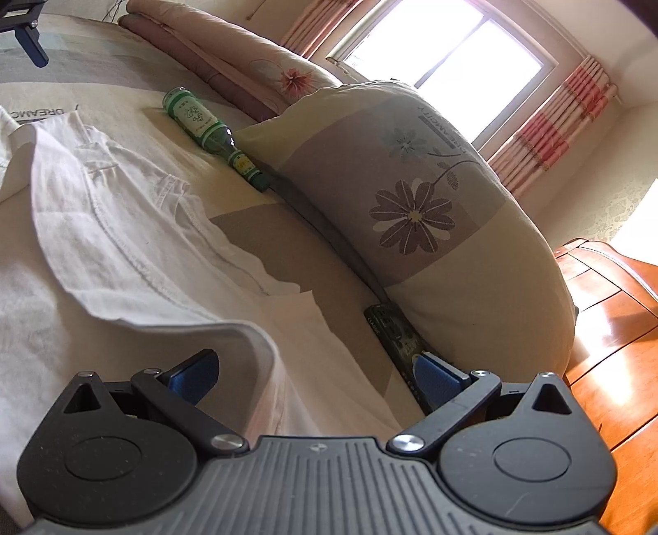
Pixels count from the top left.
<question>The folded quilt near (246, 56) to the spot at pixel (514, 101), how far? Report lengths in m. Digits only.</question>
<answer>2.224</answer>
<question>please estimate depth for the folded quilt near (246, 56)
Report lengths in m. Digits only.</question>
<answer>0.596</answer>
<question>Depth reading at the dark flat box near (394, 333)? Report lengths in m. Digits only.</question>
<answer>0.355</answer>
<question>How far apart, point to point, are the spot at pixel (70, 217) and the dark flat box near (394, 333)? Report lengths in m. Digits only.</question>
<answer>0.347</answer>
